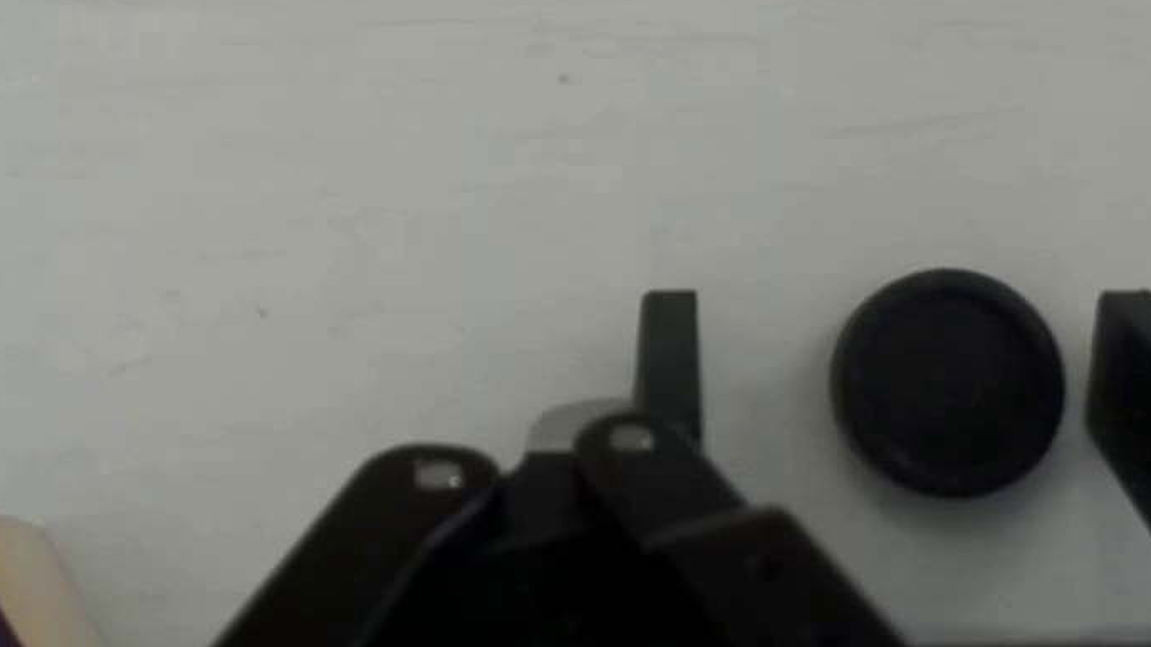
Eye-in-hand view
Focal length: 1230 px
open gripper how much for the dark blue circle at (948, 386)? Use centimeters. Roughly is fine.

I'd say 3 centimeters.

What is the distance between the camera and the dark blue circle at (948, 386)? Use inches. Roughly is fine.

Depth: 7 inches.

